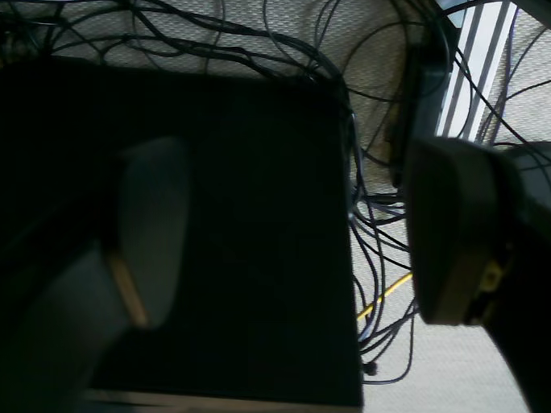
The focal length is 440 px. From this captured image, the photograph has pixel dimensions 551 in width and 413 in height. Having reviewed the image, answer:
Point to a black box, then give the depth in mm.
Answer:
(234, 220), 388 mm

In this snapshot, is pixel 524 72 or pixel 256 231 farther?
pixel 524 72

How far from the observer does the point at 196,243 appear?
361 mm

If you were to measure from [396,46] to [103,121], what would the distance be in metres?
0.395

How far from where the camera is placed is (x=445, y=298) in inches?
3.39

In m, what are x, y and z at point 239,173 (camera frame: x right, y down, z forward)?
(-0.035, -0.034, 0.446)

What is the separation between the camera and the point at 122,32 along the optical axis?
633mm

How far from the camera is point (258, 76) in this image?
0.647 metres

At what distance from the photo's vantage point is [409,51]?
59.3 cm

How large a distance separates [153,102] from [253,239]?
0.282m

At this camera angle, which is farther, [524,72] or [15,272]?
[524,72]

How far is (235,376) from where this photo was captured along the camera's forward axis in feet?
0.896

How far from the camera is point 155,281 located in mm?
98

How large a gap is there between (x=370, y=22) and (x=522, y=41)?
0.230 m

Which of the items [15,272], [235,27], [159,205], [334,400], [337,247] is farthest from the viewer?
[235,27]

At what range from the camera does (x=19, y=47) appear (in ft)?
2.133

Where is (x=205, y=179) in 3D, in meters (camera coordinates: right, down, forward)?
(-0.068, -0.026, 0.434)

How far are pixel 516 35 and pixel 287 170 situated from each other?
1.369 ft
